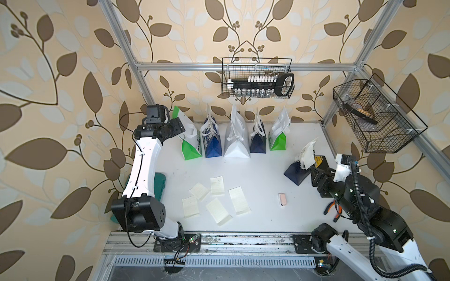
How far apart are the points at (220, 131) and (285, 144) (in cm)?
45.1
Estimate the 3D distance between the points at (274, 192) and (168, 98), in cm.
86.0
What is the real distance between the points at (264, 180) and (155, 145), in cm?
62.7
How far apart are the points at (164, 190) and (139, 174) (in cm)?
51.2
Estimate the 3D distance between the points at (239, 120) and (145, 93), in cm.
60.2
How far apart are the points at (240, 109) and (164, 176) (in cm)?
64.1
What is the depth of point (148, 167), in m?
0.46
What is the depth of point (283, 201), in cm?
83.6
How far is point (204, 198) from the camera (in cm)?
89.1
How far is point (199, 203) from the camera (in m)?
0.87
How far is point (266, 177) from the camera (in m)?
0.95
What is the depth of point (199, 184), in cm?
93.3
